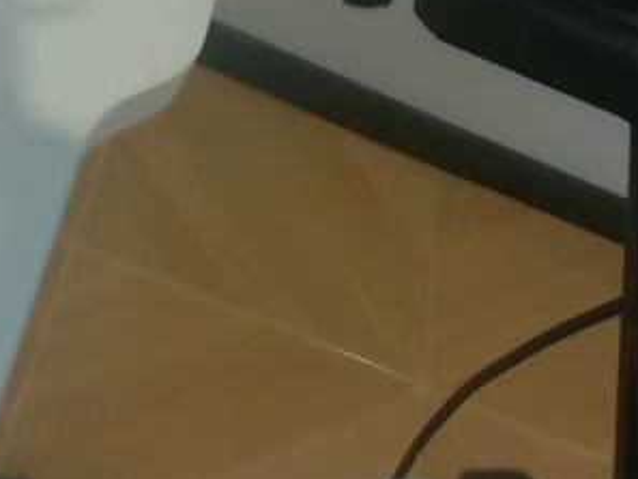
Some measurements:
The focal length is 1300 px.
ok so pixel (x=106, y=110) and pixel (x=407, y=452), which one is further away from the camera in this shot pixel (x=407, y=452)
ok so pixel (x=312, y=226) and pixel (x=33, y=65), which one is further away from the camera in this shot pixel (x=312, y=226)
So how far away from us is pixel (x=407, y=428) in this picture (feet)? 5.4
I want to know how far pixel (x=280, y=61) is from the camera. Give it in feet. 6.0
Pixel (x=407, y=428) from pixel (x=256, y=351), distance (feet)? 0.7
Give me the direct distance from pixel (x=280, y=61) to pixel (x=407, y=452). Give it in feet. 1.9
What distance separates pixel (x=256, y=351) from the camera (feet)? 5.3
